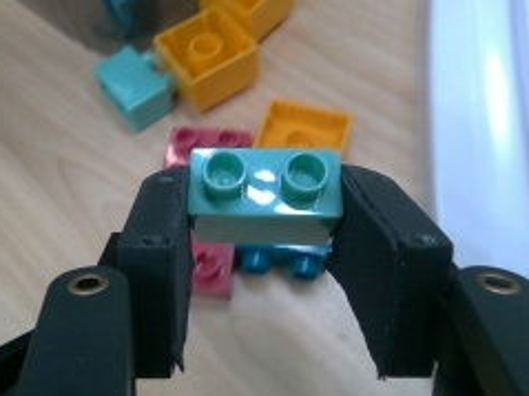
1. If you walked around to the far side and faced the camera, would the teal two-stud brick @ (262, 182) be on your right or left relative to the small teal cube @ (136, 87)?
left
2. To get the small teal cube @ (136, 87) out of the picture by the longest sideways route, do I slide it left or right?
right
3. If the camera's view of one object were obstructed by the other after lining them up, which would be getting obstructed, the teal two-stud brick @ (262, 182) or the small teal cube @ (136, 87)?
the small teal cube
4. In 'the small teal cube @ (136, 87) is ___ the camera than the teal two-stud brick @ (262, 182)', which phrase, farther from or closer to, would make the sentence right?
farther from
